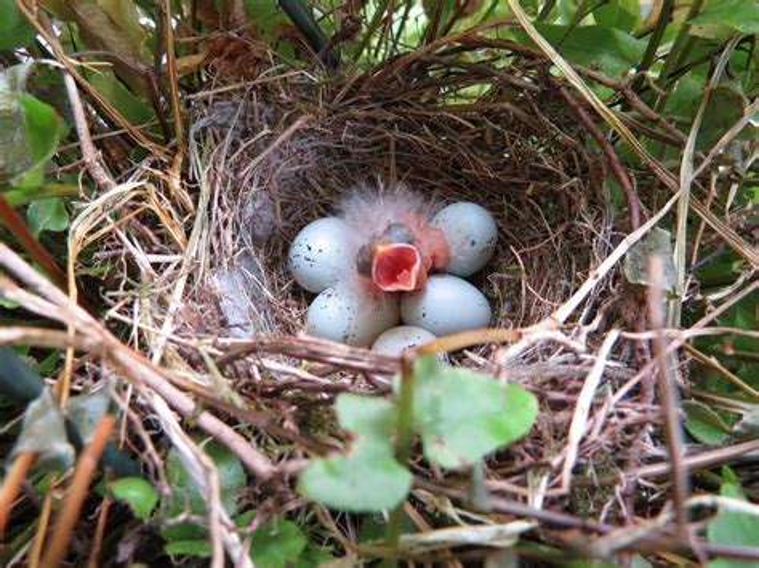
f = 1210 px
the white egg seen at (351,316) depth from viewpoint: 25cm
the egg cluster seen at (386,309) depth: 26cm
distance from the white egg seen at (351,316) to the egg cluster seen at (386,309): 1cm
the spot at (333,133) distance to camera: 26cm
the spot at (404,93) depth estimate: 25cm
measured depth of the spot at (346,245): 26cm
